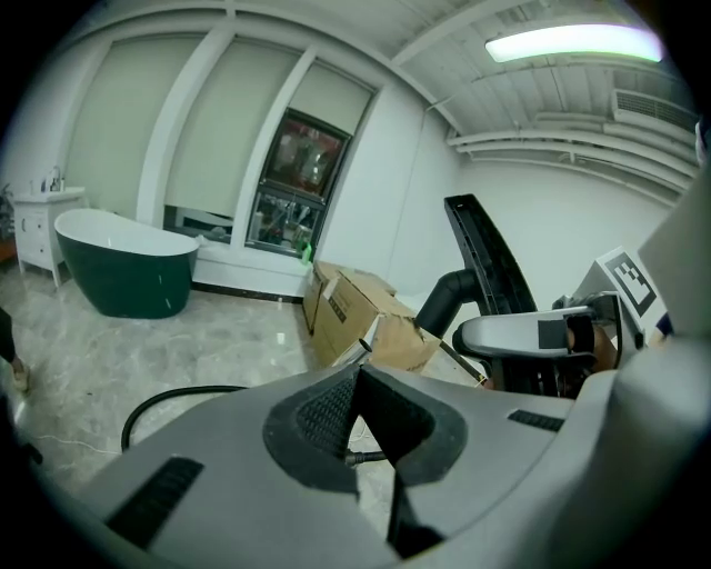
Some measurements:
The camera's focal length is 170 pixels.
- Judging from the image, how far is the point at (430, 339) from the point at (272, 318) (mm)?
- 1316mm
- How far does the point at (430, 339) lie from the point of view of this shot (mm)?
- 1089mm
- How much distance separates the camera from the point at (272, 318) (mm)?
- 1397mm
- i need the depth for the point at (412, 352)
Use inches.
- 38.2in
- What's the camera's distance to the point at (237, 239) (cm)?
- 126.8cm
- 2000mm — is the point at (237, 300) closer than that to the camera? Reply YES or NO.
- YES
